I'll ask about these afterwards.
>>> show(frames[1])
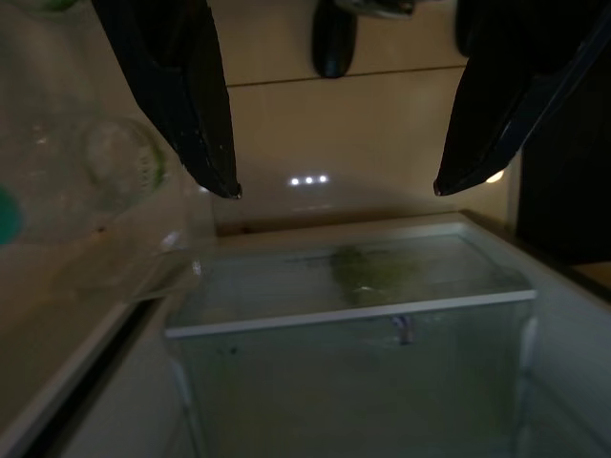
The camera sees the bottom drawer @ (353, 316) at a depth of 44.2 centimeters.
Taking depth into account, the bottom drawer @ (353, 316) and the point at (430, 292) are 10.3 centimeters apart.
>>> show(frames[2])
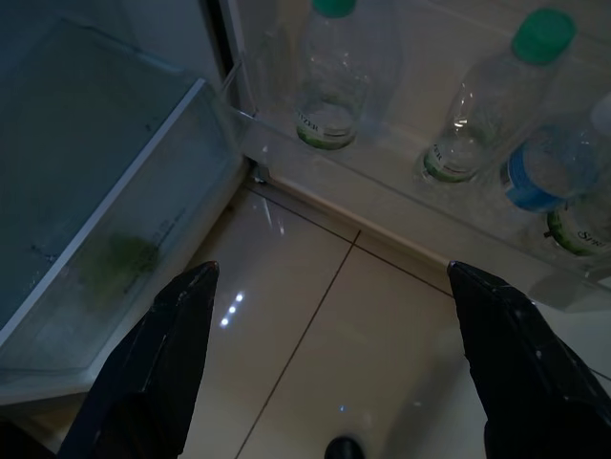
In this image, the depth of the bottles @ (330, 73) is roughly 30.6 centimeters.
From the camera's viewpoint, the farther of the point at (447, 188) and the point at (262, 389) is the point at (262, 389).
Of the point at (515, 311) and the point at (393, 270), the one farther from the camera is the point at (393, 270).
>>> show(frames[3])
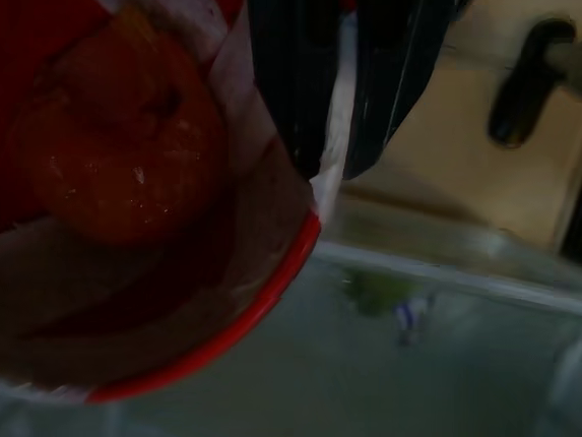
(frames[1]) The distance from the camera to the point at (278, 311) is 45.4 centimeters.
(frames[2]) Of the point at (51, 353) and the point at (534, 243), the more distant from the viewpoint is the point at (51, 353).
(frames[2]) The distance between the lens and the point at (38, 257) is 49.6 centimeters.
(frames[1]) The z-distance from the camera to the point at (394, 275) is 52.4 centimeters.
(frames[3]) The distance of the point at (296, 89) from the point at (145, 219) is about 10.4 centimeters.
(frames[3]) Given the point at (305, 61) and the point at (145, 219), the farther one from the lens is the point at (145, 219).
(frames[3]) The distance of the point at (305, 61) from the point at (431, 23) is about 2.1 centimeters.
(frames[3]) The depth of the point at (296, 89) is 7.0 centimeters.
